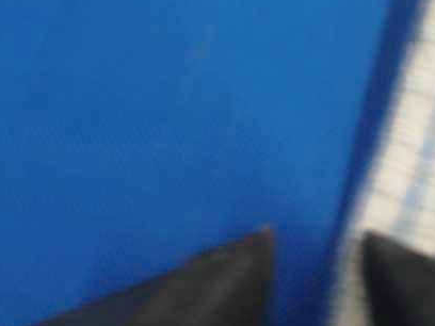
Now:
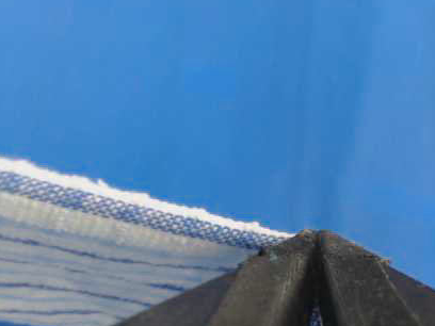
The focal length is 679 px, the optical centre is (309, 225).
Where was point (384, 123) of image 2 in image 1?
out of view
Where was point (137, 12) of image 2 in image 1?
out of view
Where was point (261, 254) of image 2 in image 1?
on the gripper
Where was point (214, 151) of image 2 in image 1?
out of view
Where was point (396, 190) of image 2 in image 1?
out of view
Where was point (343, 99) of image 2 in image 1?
out of view
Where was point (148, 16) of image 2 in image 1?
out of view
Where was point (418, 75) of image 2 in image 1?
out of view
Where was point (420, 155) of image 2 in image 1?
out of view
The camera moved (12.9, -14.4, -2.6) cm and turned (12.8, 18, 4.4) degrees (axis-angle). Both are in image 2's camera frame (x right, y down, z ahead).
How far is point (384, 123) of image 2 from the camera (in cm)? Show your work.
Match in image 1: out of view, so can't triangulate
Depth ≈ 37.8 cm
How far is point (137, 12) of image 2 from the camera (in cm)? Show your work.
Match in image 1: out of view, so can't triangulate
Depth ≈ 34.8 cm
